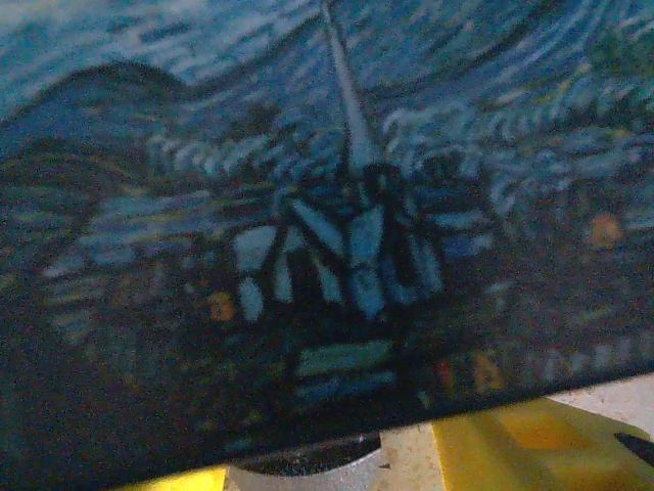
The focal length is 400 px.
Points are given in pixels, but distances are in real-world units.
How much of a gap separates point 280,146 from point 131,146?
1.4cm

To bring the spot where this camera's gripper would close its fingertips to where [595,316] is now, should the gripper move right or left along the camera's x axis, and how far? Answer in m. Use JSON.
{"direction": "right", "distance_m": 0.021}

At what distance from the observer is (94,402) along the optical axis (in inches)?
1.30

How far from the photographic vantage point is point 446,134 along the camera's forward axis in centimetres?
3.5

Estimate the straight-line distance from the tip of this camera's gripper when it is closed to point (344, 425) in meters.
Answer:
0.06

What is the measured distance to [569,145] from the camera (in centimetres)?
3.5

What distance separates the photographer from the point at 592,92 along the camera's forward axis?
3.6 centimetres

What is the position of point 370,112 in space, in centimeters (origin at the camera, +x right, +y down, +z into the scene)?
(0.4, -1.2, 3.5)

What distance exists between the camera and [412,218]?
34 millimetres

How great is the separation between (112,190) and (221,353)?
0.02 meters

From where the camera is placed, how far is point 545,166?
0.04m

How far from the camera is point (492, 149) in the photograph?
0.04m

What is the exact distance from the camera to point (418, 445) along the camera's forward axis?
103mm

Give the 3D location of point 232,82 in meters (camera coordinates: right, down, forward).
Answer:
(-0.008, -0.014, 0.035)

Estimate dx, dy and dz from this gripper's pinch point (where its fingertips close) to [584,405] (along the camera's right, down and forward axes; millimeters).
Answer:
(68, 9, 13)

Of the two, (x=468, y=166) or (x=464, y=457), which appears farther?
(x=464, y=457)

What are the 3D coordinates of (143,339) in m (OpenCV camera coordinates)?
(-0.016, 0.008, 0.034)

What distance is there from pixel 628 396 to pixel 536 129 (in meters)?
0.11

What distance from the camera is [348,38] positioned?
3.6 cm

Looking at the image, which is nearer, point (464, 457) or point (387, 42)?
point (387, 42)

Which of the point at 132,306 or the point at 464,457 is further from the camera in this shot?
the point at 464,457

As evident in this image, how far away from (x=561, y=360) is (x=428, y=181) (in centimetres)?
1.8
